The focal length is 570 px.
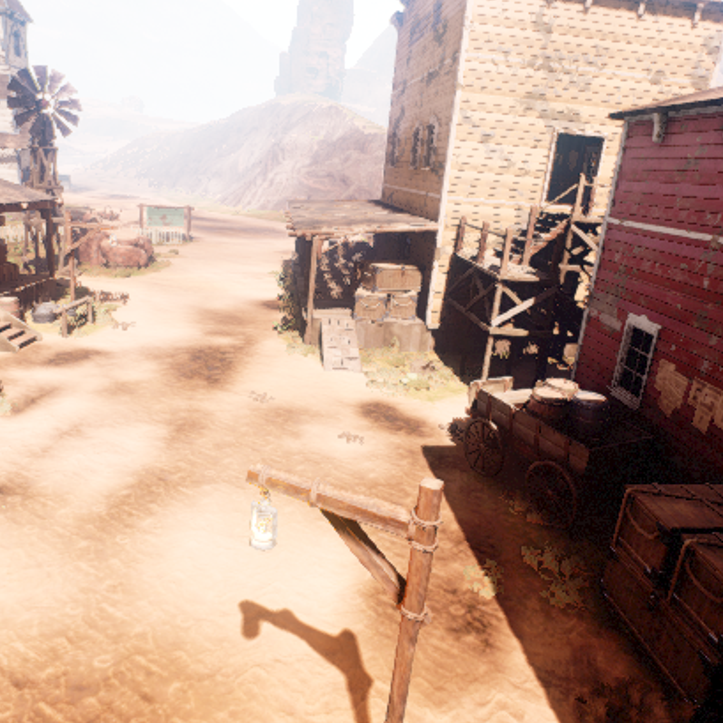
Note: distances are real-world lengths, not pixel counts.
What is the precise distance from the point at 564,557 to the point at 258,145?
244 ft

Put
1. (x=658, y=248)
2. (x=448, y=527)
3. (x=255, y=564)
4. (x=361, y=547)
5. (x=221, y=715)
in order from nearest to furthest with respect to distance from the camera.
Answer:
1. (x=361, y=547)
2. (x=221, y=715)
3. (x=255, y=564)
4. (x=448, y=527)
5. (x=658, y=248)

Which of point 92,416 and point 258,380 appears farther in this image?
point 258,380

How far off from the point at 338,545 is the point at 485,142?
42.3 feet

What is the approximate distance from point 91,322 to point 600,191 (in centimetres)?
1679

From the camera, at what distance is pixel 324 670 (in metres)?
6.74

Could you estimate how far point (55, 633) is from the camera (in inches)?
269

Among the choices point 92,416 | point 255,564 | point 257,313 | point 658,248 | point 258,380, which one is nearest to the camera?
point 255,564

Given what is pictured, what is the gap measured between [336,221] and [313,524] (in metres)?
11.6

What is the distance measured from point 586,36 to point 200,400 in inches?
586

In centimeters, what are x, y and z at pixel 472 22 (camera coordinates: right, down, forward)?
(313, -958, 1555)

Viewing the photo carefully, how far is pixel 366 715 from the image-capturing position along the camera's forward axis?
626 cm

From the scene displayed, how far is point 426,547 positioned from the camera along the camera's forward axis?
4.34 m

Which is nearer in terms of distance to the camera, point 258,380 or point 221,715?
point 221,715

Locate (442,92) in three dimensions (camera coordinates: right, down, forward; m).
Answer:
(2.55, -8.47, 17.44)

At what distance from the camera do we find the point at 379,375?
16.1 m

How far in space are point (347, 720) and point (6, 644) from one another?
13.2 feet

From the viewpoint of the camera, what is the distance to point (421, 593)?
14.7ft

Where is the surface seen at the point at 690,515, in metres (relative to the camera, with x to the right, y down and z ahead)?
(4.14, 1.92, 7.33)

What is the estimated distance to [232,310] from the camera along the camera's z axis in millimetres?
21453

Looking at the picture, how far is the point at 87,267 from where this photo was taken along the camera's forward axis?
26.4 m

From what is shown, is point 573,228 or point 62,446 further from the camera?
point 573,228

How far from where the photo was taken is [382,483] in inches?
424
